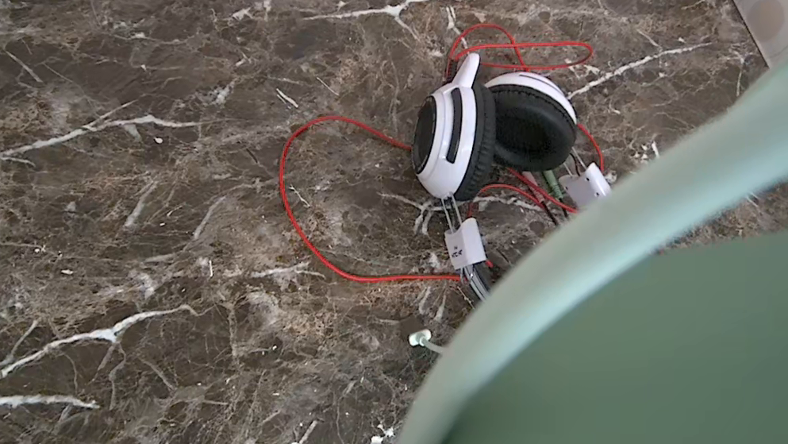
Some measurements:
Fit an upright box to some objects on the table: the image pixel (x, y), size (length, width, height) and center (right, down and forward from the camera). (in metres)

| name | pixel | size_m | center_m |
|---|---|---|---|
| white and black headphones | [521, 121] | [0.140, 0.092, 0.099] | [0.077, -0.072, 0.482] |

